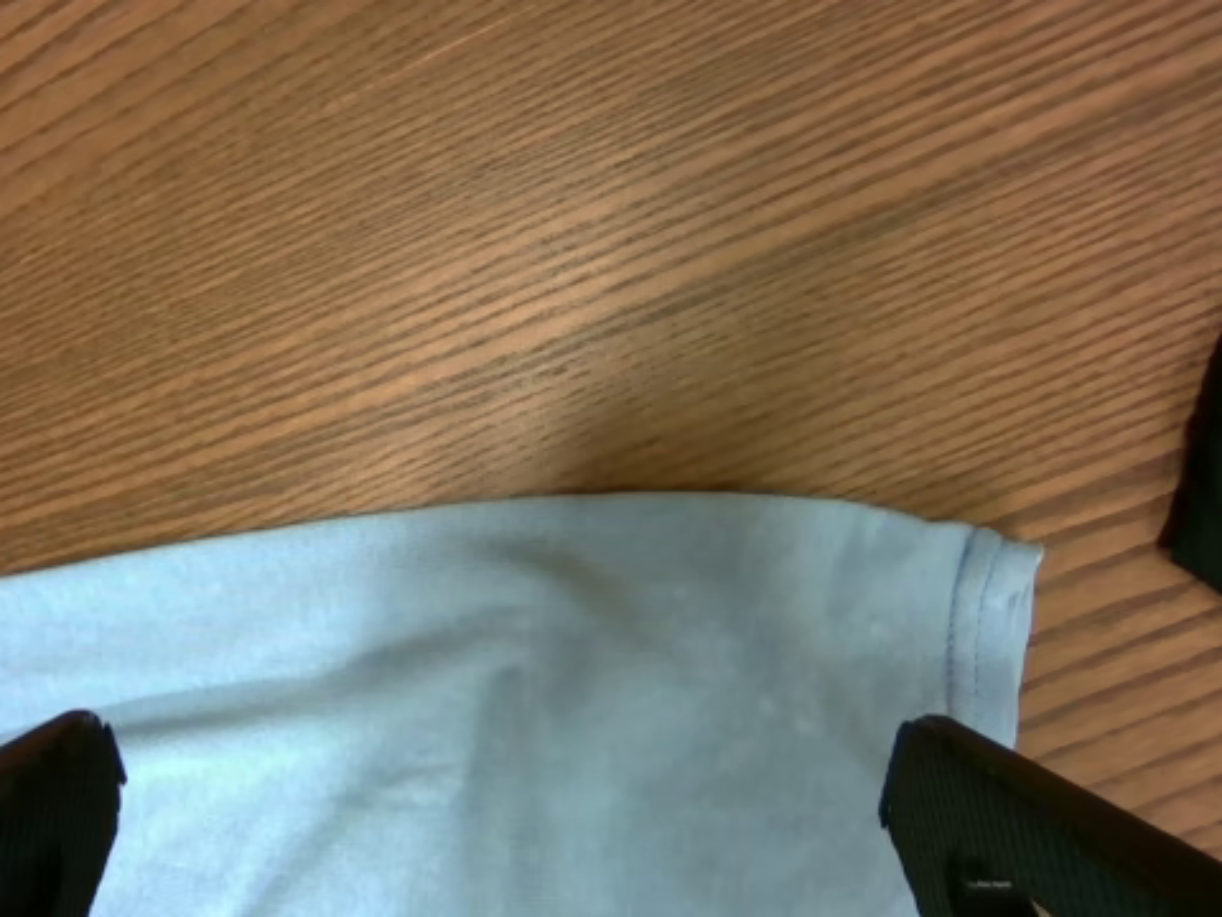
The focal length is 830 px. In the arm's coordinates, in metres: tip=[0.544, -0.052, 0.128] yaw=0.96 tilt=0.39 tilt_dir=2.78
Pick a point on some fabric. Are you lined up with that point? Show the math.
Fabric: pixel (523, 704)
Where the gripper would land: (552, 559)
Gap right in the image ≈ -0.009 m
Gap up in the image ≈ -0.040 m
Image right, in the arm's axes = (cos(yaw), sin(yaw)) = (cos(0.96), sin(0.96)) = (0.574, 0.819)
Image up, in the arm's axes = (-sin(yaw), cos(yaw)) = (-0.819, 0.574)
Move = gap right × image right + gap up × image up = -0.009 × (0.574, 0.819) + (-0.040) × (-0.819, 0.574) = (0.028, -0.030) m
Target = tip + move = (0.544, -0.052) + (0.028, -0.030) = (0.572, -0.082) m
Distance to move = √(0.028² + (-0.030)²) = 0.041 m
Lined up (within 0.02 m)? 0.041 ≥ 0.02, so no
